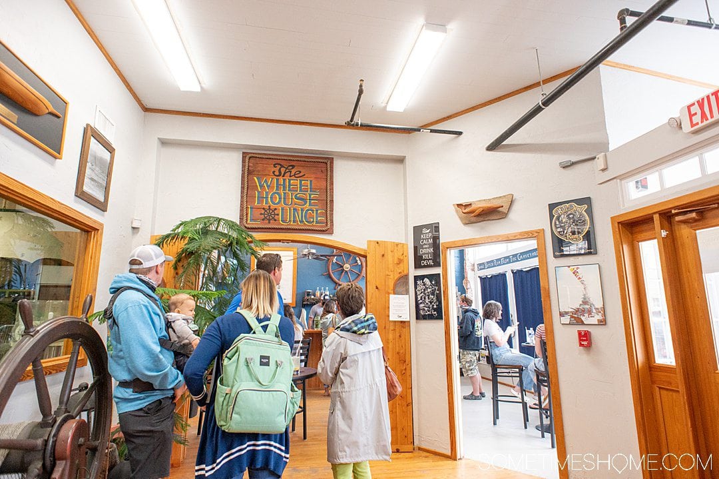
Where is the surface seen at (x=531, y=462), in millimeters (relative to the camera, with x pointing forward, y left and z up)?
(3828, -1696, -2198)

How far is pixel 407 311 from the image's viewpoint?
4.60 m

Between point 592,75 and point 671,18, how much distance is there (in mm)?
1064

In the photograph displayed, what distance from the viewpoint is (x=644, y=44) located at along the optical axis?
11.6 feet

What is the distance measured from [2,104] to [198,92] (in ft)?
6.98

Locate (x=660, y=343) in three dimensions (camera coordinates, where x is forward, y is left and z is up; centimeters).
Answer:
(310, -241, -83)

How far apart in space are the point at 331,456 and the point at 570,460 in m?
2.32

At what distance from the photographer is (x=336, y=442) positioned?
247 centimetres

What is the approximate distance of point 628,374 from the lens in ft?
10.4

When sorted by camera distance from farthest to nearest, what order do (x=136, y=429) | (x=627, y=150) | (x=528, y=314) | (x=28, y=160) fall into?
(x=528, y=314) → (x=627, y=150) → (x=28, y=160) → (x=136, y=429)

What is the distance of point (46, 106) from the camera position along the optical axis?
2.61 m

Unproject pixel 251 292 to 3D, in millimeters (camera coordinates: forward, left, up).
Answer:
(2029, 565, -275)

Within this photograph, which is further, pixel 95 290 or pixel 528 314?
pixel 528 314

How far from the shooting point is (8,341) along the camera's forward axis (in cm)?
236

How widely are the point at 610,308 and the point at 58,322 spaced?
3772mm

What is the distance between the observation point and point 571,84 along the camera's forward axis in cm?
308

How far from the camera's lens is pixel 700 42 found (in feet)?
11.5

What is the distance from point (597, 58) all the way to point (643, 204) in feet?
4.04

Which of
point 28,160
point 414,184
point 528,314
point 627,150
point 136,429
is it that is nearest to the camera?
point 136,429

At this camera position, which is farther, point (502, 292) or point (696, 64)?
point (502, 292)

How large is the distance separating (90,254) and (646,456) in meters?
4.88

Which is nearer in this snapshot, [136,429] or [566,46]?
[136,429]

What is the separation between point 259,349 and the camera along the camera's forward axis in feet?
6.10
